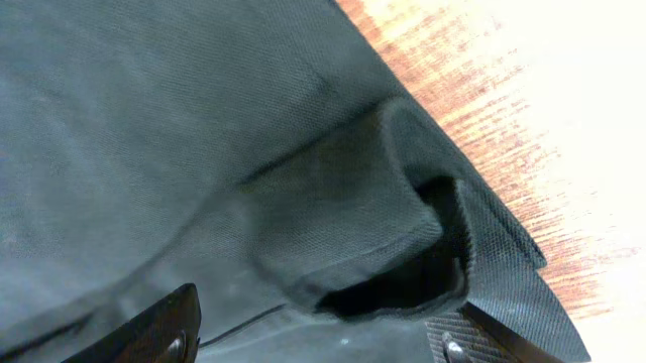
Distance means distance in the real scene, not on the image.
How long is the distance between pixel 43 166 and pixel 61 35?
52 millimetres

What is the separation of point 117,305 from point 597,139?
0.617ft

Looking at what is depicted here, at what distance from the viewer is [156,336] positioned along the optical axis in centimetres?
6.9

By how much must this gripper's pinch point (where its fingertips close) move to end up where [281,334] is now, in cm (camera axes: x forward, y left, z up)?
(3.4, 1.5, -2.6)

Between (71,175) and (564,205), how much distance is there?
16.8 cm

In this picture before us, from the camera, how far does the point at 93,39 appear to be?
0.097 metres

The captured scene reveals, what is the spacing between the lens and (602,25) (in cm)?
7.4

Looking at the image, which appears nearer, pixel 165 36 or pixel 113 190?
pixel 165 36

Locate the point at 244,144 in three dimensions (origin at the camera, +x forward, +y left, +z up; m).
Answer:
(0.103, 0.024, 0.011)

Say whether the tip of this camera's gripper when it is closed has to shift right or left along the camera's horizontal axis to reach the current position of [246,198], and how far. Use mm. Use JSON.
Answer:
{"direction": "left", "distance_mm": 24}

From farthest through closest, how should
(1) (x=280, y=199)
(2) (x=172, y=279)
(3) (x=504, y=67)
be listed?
(2) (x=172, y=279) → (1) (x=280, y=199) → (3) (x=504, y=67)

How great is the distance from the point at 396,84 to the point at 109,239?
0.126 m

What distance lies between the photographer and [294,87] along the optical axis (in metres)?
0.092

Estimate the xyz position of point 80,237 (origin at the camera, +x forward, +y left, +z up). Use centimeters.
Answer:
(13.5, 10.0, -2.4)

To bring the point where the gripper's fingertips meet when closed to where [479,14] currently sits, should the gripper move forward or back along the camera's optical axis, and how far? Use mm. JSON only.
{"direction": "back", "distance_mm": 18}

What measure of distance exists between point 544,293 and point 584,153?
0.152 ft

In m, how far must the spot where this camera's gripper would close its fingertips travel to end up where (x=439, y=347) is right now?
0.035

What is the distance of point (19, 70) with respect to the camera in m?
0.106

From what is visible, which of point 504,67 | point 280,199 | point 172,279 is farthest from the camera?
point 172,279

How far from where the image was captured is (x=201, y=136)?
0.105 metres

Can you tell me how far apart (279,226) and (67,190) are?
87 millimetres

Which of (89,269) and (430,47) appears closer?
(430,47)

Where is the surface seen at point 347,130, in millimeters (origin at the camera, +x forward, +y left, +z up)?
(94, -8, 14)

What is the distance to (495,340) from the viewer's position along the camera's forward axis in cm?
6.2

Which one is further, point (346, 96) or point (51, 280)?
point (51, 280)

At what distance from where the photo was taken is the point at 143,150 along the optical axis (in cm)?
11.1

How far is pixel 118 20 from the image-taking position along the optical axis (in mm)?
92
